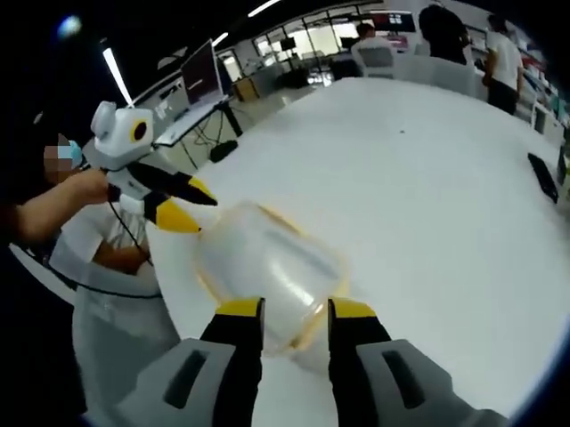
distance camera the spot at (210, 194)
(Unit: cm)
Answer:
Depth: 21.7 cm.
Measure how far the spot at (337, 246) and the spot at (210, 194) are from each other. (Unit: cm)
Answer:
It's about 17.3 cm.
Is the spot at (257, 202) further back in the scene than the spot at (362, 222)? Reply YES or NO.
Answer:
YES
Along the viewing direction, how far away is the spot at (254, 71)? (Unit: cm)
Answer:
Looks like 401.6 cm.
